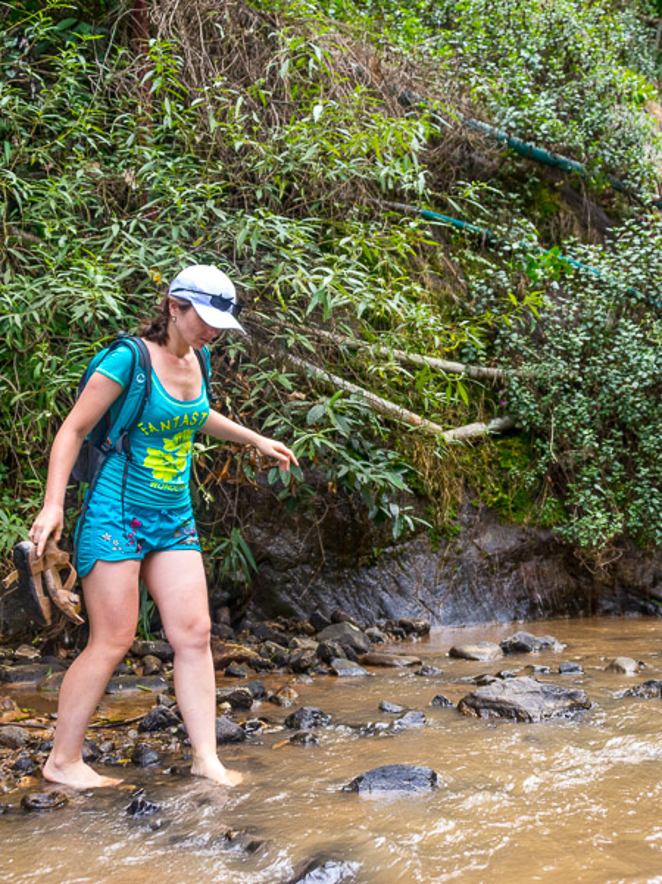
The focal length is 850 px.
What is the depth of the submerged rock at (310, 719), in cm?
371.9
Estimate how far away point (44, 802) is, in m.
2.760
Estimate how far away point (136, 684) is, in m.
4.303
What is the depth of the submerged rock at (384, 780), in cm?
285.0
